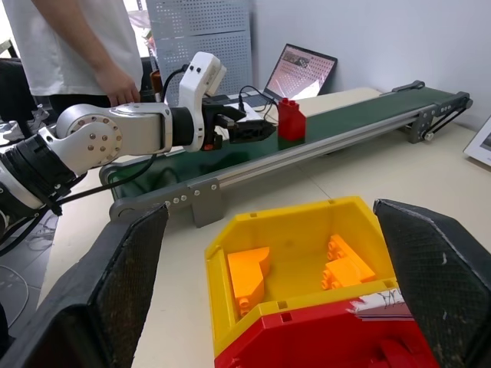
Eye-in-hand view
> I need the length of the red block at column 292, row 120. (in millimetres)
60 mm
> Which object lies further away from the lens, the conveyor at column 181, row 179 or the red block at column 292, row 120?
the red block
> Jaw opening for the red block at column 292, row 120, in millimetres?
41 mm
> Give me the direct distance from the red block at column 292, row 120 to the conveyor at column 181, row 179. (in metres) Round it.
0.19 m
